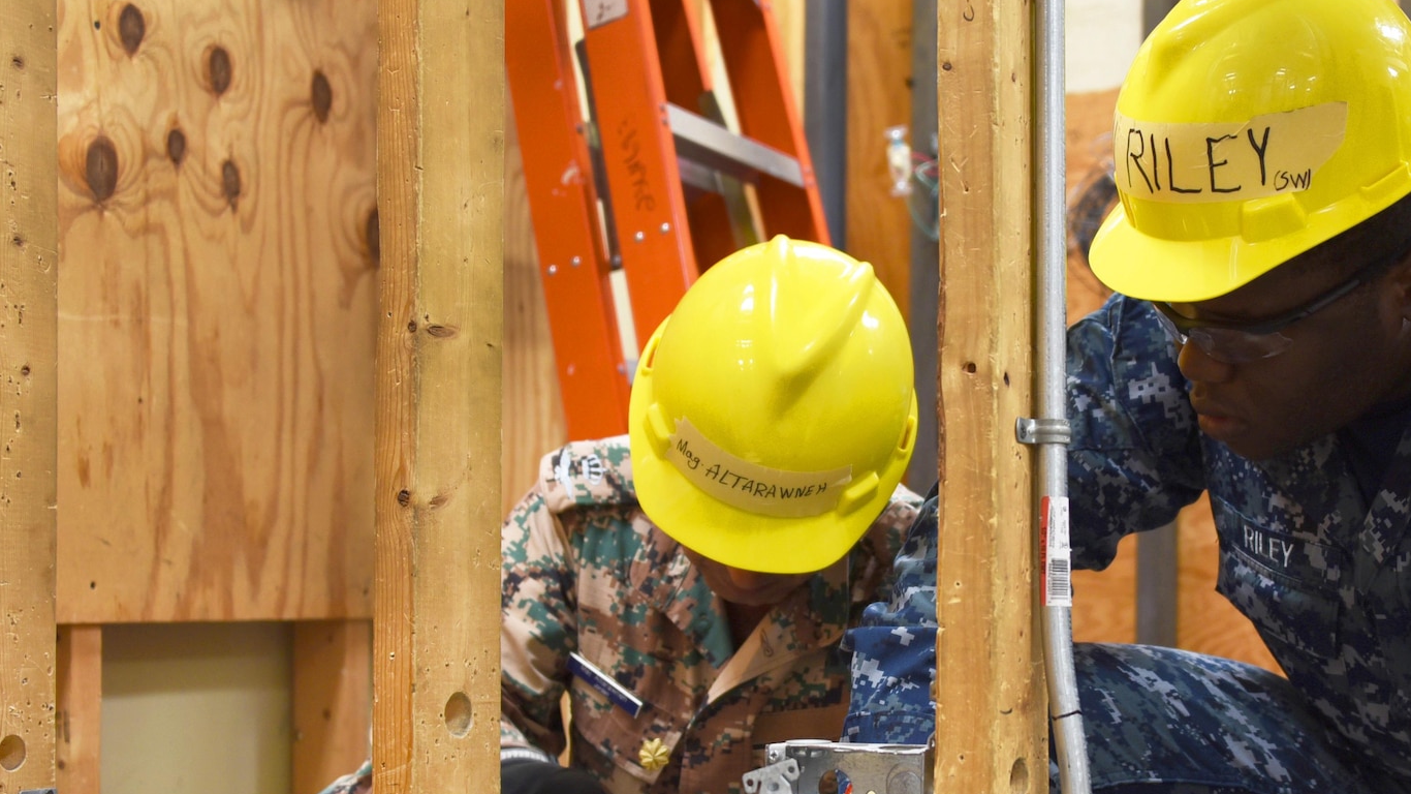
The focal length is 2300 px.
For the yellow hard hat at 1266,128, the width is 0.2m.
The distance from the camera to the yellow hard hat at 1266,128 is 1.5m.
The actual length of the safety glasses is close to 0.2m.
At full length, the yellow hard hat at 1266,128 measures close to 0.3m.
